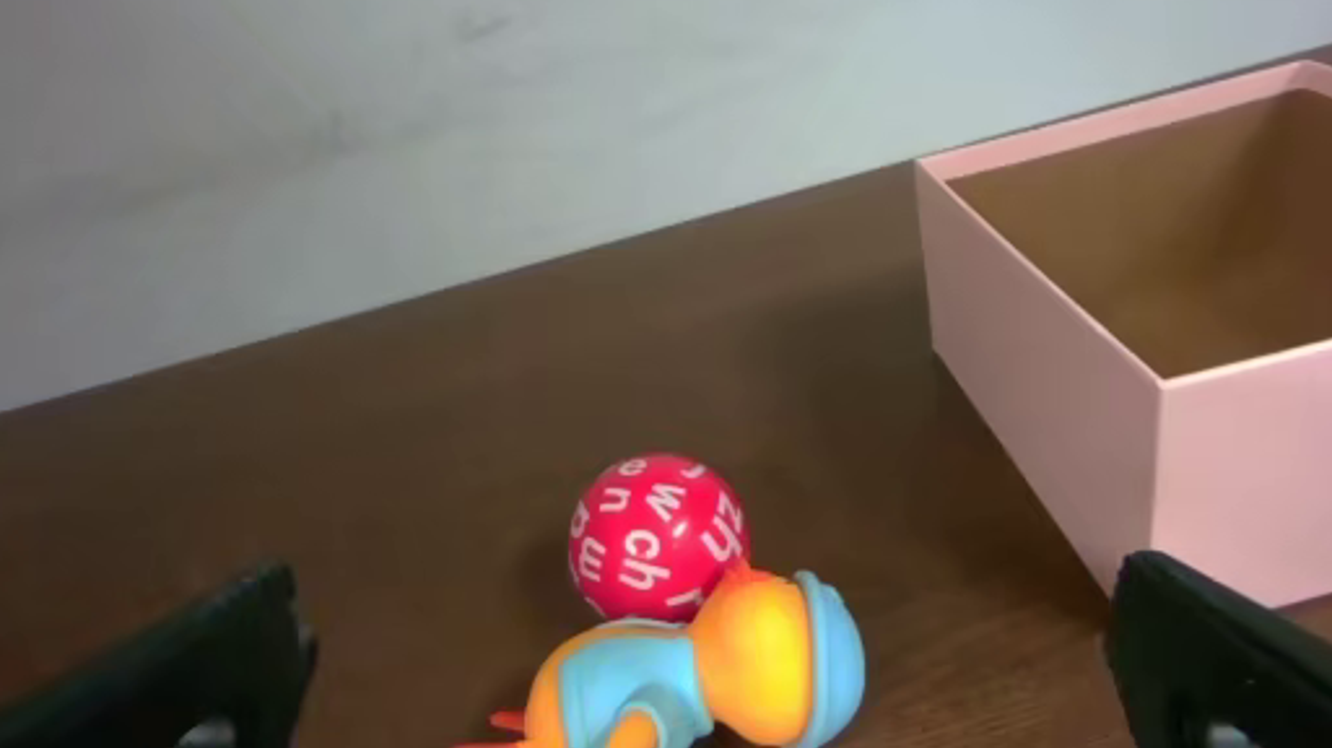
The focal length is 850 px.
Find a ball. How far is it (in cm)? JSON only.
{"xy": [658, 533], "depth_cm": 28.8}
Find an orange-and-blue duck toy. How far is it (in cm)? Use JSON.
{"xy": [756, 668], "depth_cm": 24.5}
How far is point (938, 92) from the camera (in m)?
0.637
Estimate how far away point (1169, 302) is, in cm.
41.2
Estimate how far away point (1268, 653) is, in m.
0.070
